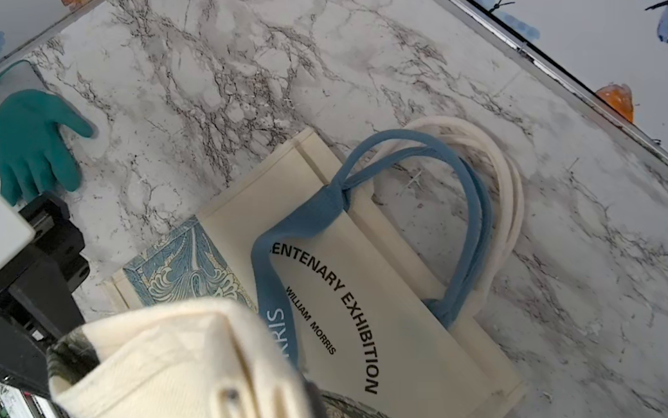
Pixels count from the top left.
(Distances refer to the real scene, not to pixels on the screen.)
Question: Between the point at (215,118) and the point at (640,45), how far is it? A rough figure will do. Tell me briefly.
Answer: Straight line: 52 cm.

Question: Tell me how far into the scene the point at (215,118) sits, measured from the camera. A rough figure will do. Tell me briefly.
Answer: 57 cm.

Question: distance from the point at (396,318) to the point at (88,145)? A rough figure will do. Answer in a sentence.
Answer: They're about 44 cm apart.

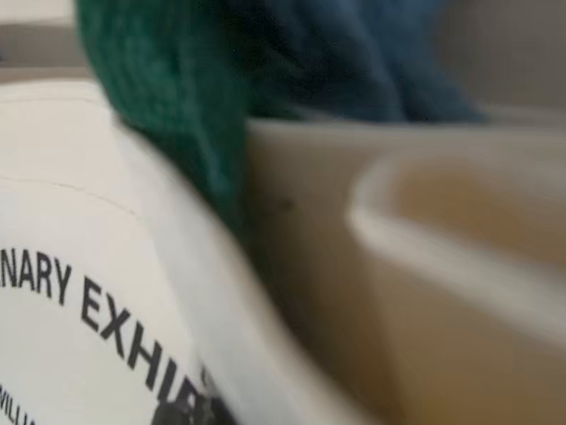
Question: Between the point at (91,197) and the point at (230,409), how far is it? A rough figure will do. Tell me briefly.
Answer: Straight line: 5 cm.

Question: Tell me how far into the scene the point at (5,326) sits, measured from the camera. A rough figure will do. Tell me briefly.
Answer: 14 cm.

Question: distance from the point at (5,105) to the point at (35,210)? A rough figure will do. Answer in a sentence.
Answer: They're about 3 cm apart.

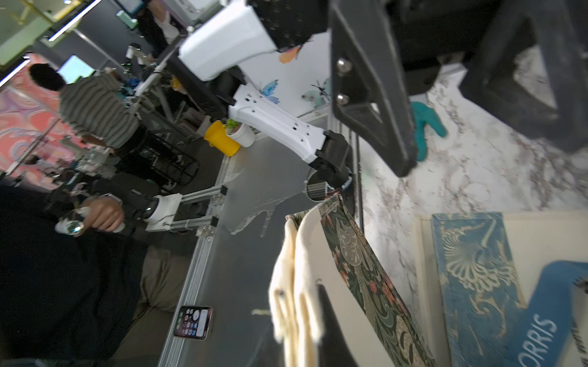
Question: Between the point at (339,15) and the point at (493,323), how far is it? A rough figure will do. Tell me briefly.
Answer: Straight line: 42 cm.

Question: Tell me how far into the scene the point at (302,195) sits, measured from the camera. A rough figure will do. Tell me briefly.
Answer: 60 cm.

Question: distance from the point at (302,195) to the point at (423,69)? A rough figure will do. Answer in a sentence.
Answer: They're about 49 cm apart.

